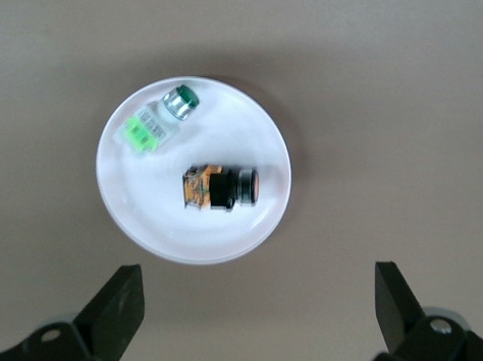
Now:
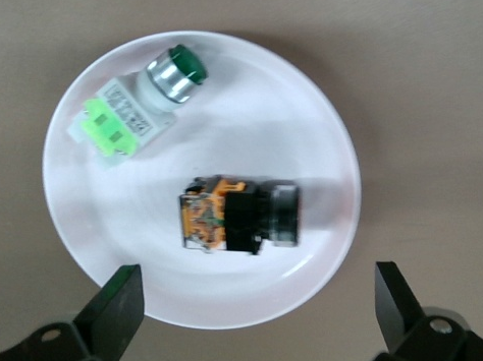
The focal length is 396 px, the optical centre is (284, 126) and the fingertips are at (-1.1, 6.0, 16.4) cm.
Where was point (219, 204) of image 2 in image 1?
[206, 181]
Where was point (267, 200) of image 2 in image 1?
[235, 178]
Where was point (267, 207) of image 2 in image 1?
[235, 182]
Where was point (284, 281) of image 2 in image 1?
[248, 230]
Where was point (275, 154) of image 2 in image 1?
[241, 149]
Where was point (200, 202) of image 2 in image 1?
[195, 180]
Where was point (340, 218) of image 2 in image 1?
[281, 188]
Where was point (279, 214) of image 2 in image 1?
[242, 186]
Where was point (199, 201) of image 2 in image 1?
[194, 179]
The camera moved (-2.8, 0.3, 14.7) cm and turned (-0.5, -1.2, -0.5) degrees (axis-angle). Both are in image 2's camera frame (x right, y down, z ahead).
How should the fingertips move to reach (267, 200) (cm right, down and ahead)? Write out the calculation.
In image 1: (235, 178)
Lens distortion: small
Corrected for the turn = (235, 178) rotated by (0.5, 1.2, 0.5) degrees = (243, 174)
Shift in y = 174 - 200 = -26 px
Pixels from centre = 174 - 126 = 48 px
Depth = (focal length · move down - pixels from centre · move ahead) / shift = (396 · 0.3 - 48 · 14.7) / (-26) = (118.8 - 705.6) / (-26) = -586.8 / (-26) = 22.6 cm
Right of the camera = (x - centre x) · depth / focal length = (267 - 284) · 22.6 / 396 = -1.0 cm
Down from the camera = (y - centre y) · depth / focal length = (200 - 126) · 22.6 / 396 = 4.2 cm
Offset = (right, down, depth) - fingertips = (-1.0, 4.2, 22.6) - (-1.1, 6.0, 16.4) = (0.1, -1.8, 6.2) cm
Between the fingers? no
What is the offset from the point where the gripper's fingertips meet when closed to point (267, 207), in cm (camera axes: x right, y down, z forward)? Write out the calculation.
In image 1: (235, 182)
Lens distortion: small
Corrected for the turn = (235, 182) rotated by (0.5, 1.2, 0.5) degrees = (243, 178)
Shift in y = 178 - 207 = -29 px
Pixels from centre = 178 - 126 = 52 px
Depth = (focal length · move down - pixels from centre · move ahead) / shift = (396 · 0.3 - 52 · 14.7) / (-29) = (118.8 - 764.4) / (-29) = -645.6 / (-29) = 22.3 cm
Right of the camera = (x - centre x) · depth / focal length = (267 - 284) · 22.3 / 396 = -1.0 cm
Down from the camera = (y - centre y) · depth / focal length = (207 - 126) · 22.3 / 396 = 4.6 cm
Offset = (right, down, depth) - fingertips = (-1.0, 4.6, 22.3) - (-1.1, 6.0, 16.4) = (0.1, -1.4, 5.9) cm
Between the fingers? no
